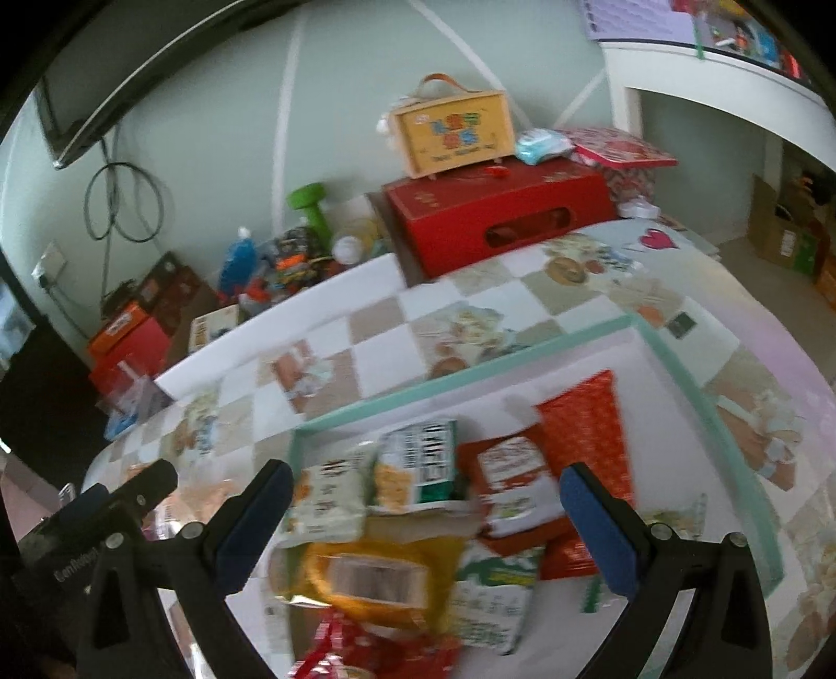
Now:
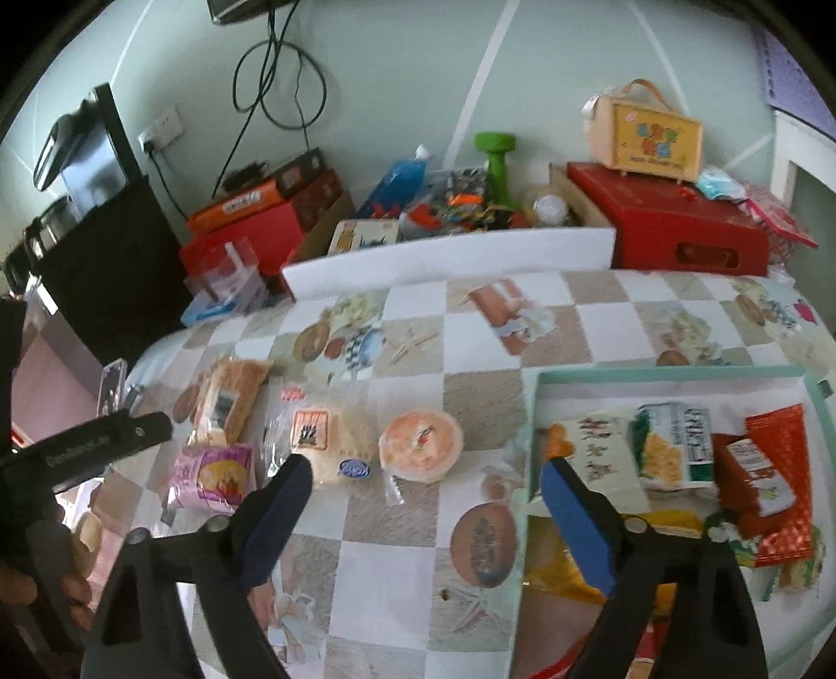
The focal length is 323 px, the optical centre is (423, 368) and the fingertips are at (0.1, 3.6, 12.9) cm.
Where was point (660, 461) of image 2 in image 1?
[387, 488]
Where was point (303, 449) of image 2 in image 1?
[169, 523]
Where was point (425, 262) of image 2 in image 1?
[248, 343]
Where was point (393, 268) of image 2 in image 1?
[227, 356]
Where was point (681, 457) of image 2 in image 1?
[410, 480]
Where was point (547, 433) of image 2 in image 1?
[298, 481]
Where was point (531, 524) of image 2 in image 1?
[289, 554]
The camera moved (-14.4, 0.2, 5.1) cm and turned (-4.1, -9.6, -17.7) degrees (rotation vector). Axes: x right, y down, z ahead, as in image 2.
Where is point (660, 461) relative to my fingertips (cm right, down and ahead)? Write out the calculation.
In image 1: (387, 488)
Lens distortion: too large to triangulate
Depth by eye ≈ 14.0 cm
Right of the camera ≈ 13.4 cm
Down from the camera ≈ 5.3 cm
Offset = (right, down, depth) − fingertips = (13.4, 5.3, 14.0) − (0.1, 3.6, 12.9) = (13.3, 1.7, 1.1) cm
Would the fingertips close on that exact spot? no
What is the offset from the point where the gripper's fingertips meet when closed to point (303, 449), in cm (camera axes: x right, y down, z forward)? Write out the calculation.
In image 1: (169, 523)
Lens distortion: too large to triangulate
Depth by eye ≈ 18.3 cm
Right of the camera ≈ -7.3 cm
Down from the camera ≈ 5.0 cm
Offset = (right, down, depth) − fingertips = (-7.3, 5.0, 18.3) − (0.1, 3.6, 12.9) = (-7.4, 1.4, 5.4) cm
Would the fingertips close on that exact spot? no
